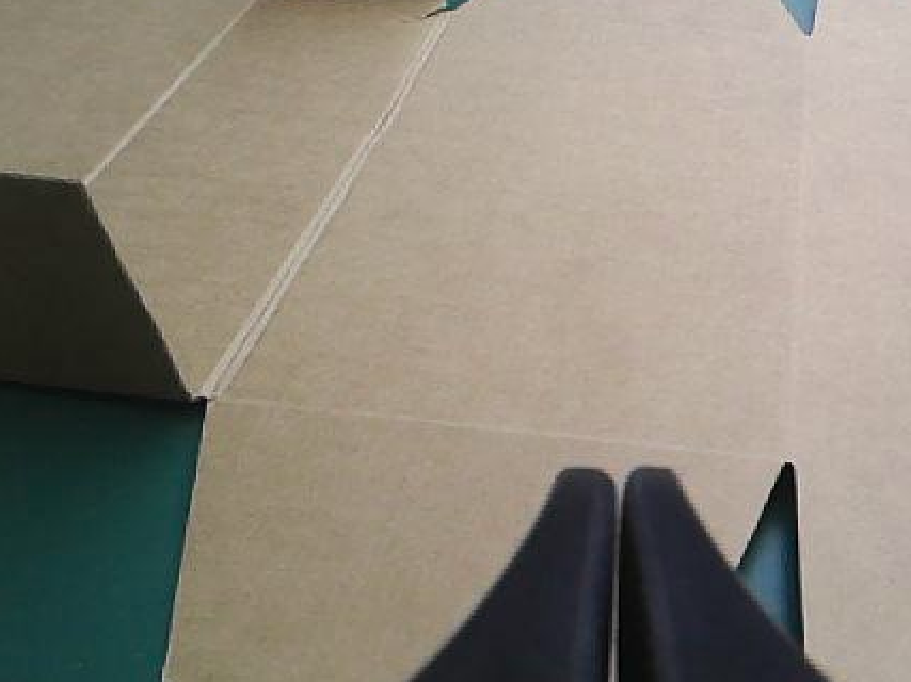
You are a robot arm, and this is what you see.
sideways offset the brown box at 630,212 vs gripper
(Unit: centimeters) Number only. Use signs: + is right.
0.8
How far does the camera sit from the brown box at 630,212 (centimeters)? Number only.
41.9
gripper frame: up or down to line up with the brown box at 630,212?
down
